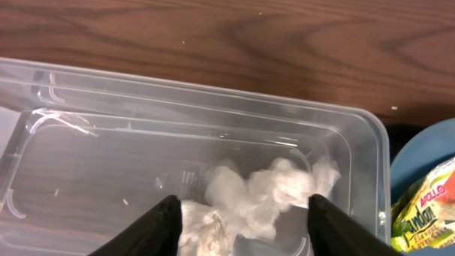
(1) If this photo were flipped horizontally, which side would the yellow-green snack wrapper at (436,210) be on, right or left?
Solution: left
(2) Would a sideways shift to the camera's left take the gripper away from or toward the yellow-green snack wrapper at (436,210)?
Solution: away from
